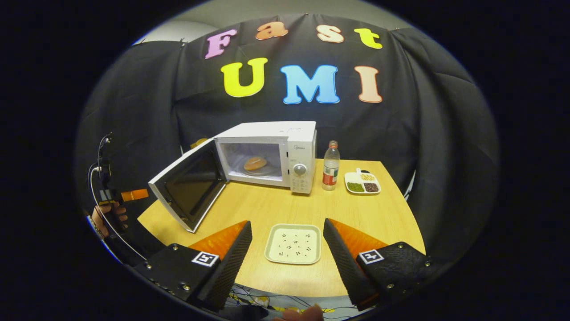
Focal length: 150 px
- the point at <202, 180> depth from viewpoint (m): 0.46
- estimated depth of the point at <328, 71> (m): 0.66
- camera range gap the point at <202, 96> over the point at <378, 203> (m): 0.34
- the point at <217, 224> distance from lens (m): 0.41
